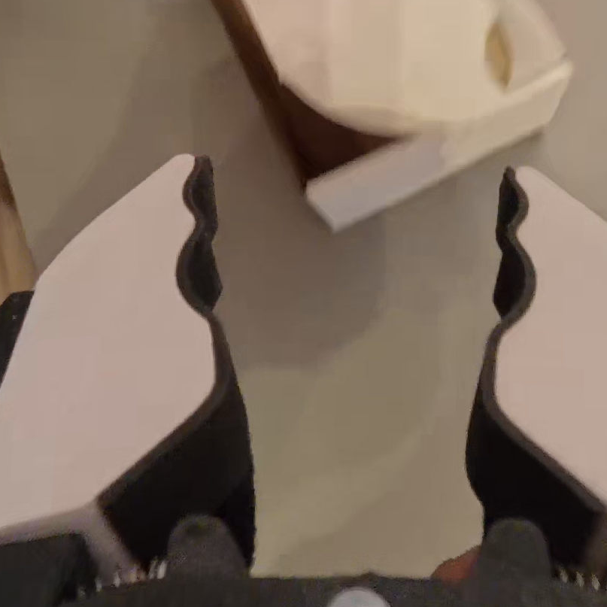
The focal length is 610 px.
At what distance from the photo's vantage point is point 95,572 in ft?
0.227

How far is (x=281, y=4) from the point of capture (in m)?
0.154

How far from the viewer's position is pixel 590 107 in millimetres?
243

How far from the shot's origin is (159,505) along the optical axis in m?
0.072

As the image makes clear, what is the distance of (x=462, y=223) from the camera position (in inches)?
9.99

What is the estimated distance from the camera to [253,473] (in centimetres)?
26.2

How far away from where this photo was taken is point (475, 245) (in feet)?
0.826

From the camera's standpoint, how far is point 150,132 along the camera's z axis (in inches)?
11.56

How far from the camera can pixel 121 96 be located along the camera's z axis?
0.300 meters
